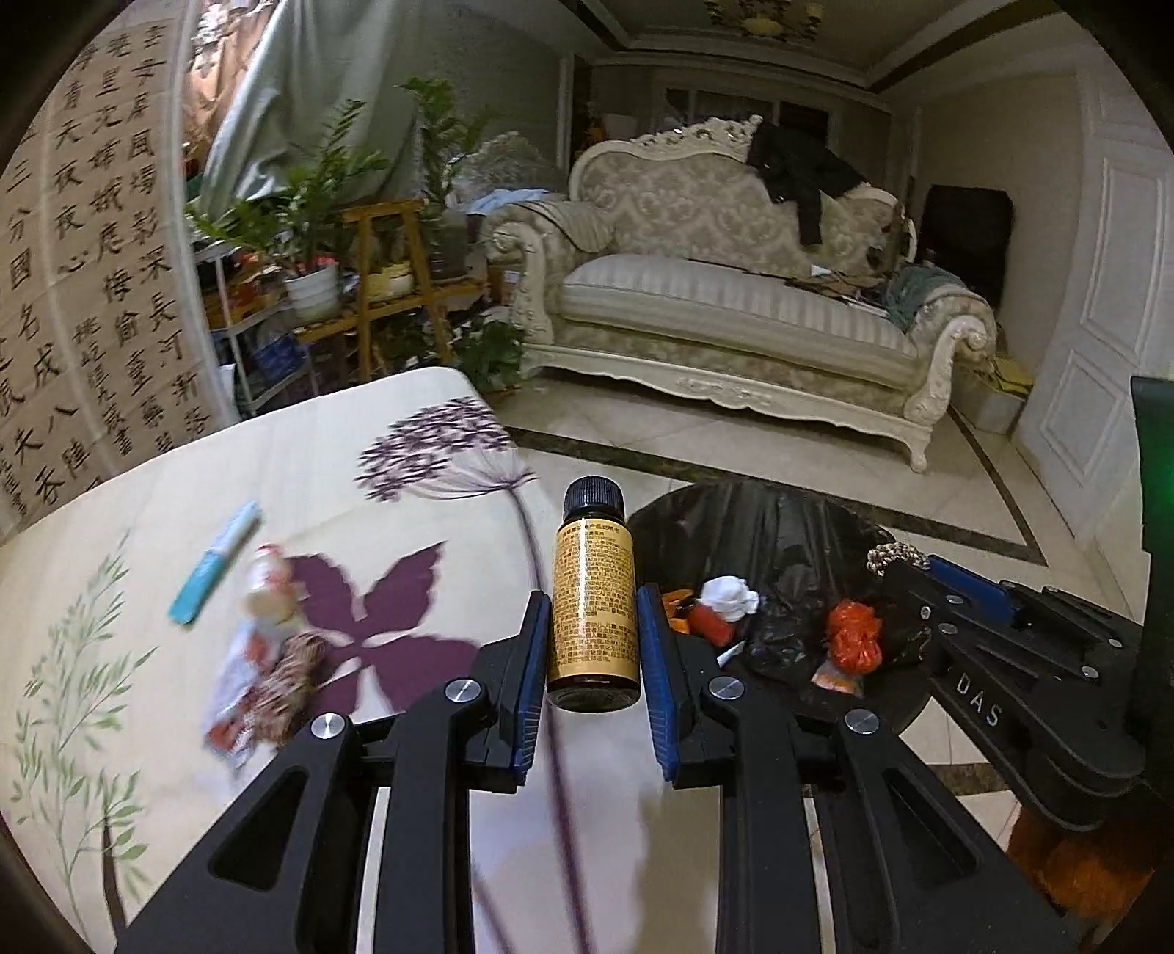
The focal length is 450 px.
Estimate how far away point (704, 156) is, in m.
1.578
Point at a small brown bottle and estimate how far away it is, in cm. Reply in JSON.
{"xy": [593, 674], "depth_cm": 9.6}
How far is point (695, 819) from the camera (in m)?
0.126
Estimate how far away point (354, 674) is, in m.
0.164
